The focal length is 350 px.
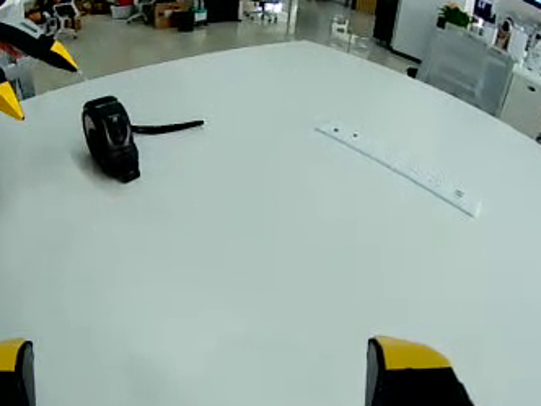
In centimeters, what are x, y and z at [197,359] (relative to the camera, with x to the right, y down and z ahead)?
(-5.0, 11.9, 23.9)

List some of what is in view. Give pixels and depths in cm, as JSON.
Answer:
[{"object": "tape measure", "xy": [111, 136], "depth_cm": 36.0}]

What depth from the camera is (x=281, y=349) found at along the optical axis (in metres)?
0.258

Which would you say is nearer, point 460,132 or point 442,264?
point 442,264

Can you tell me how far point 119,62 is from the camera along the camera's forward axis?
298.1cm

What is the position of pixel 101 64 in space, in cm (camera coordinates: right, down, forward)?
(-163.4, -138.3, 292.2)

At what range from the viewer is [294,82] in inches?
29.48

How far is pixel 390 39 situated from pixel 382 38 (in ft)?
0.582

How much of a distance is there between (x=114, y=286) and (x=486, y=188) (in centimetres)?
57.4

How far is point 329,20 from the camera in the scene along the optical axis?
5355 millimetres

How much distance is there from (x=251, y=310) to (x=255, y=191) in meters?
0.166

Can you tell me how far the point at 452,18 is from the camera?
9.261 ft

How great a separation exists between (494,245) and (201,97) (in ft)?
1.807

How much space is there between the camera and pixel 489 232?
42.1cm

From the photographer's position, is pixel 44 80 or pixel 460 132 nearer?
pixel 460 132

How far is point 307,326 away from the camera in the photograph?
27.9 cm

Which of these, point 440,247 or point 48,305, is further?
point 440,247

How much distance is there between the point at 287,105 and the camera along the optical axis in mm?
636
